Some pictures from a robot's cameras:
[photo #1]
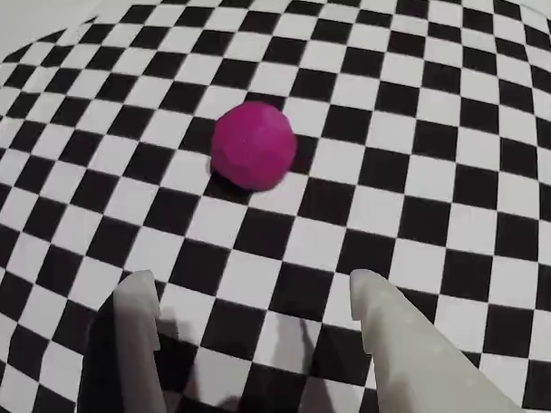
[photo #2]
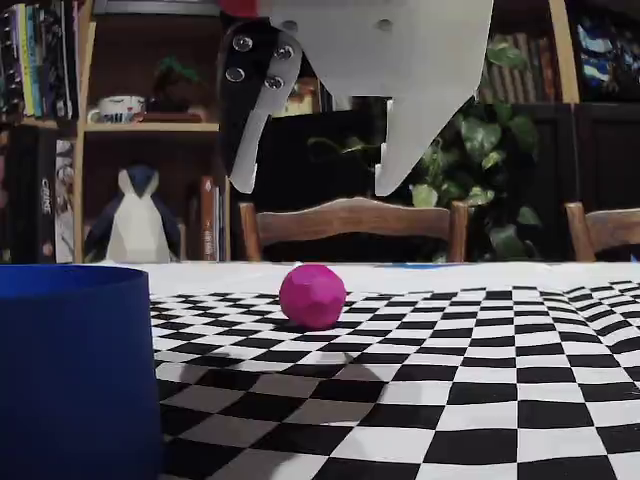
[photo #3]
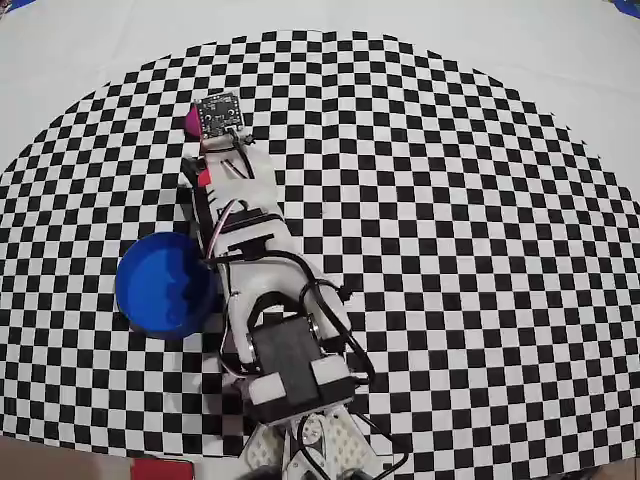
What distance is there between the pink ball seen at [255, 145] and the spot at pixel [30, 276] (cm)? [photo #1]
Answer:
About 11.5 centimeters apart.
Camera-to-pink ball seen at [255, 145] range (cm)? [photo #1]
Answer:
18.1 centimeters from the camera.
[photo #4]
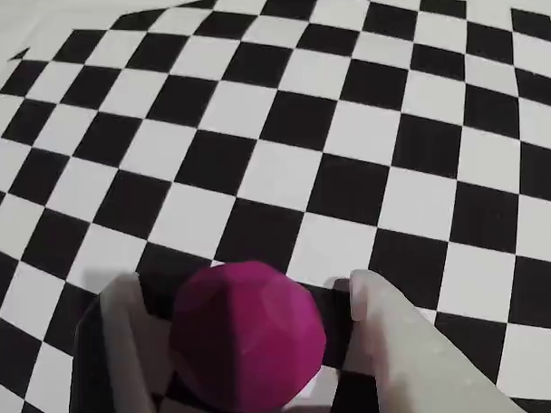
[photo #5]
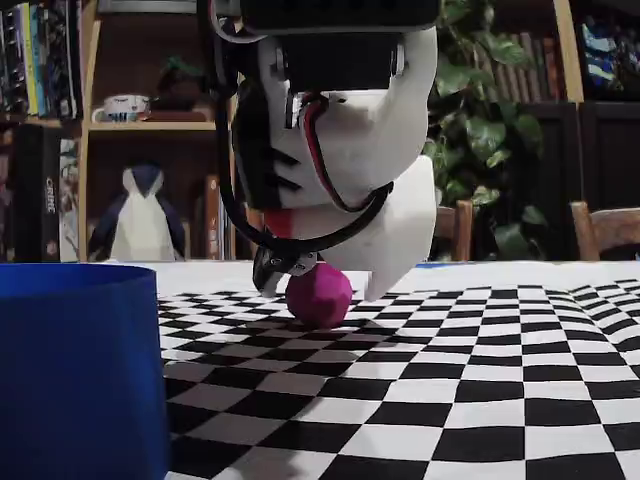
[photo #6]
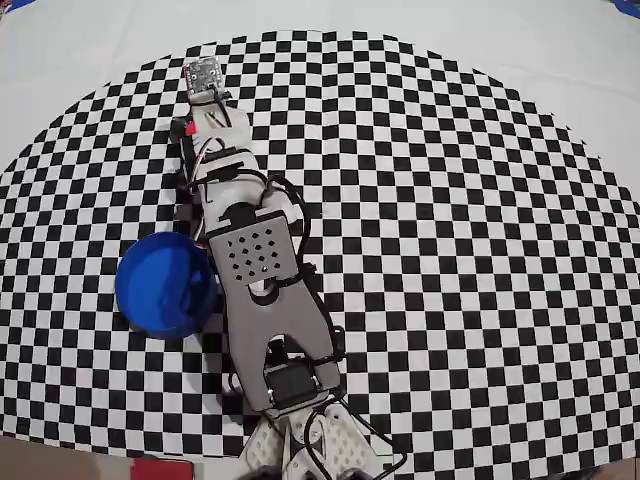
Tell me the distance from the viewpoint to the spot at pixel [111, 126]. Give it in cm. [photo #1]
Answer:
Estimated at 22.9 centimeters.
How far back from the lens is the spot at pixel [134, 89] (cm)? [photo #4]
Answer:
About 16.5 centimeters from the camera.
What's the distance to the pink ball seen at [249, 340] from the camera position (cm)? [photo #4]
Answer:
It's 9.0 centimeters away.
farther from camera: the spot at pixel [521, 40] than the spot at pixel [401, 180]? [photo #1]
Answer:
Yep.
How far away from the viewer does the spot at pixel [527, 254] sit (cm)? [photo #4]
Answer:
I'd estimate 12.2 centimeters.
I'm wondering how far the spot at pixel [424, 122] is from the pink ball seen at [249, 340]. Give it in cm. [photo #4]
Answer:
Around 9.2 centimeters, point to point.
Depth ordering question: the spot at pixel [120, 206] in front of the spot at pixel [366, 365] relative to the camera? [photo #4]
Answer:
Nope.
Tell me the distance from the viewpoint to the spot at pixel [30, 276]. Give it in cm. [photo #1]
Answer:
I'd estimate 19.1 centimeters.
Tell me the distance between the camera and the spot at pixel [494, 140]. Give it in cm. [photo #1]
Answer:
Roughly 20.6 centimeters from the viewpoint.
